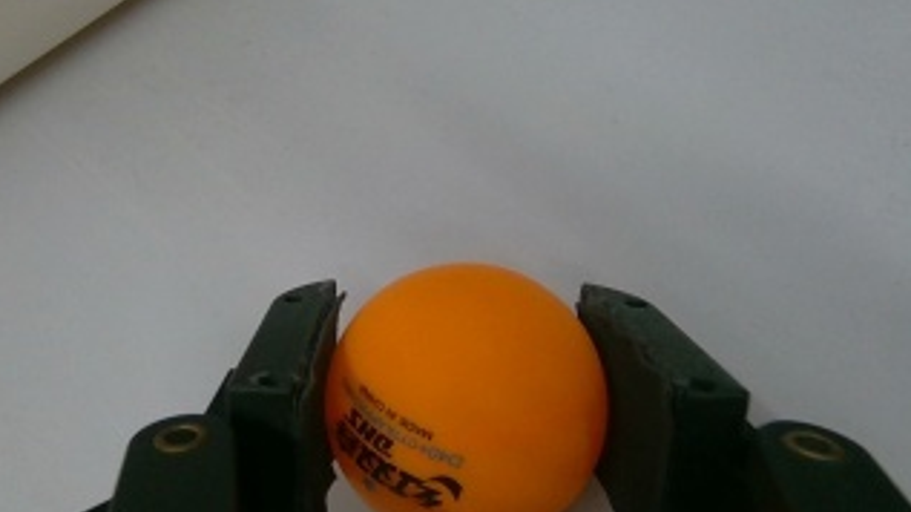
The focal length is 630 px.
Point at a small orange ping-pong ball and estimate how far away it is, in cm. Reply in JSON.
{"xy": [464, 401], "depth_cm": 6.2}
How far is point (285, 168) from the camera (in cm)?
14.5
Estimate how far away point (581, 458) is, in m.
0.07
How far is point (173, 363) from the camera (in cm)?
12.6
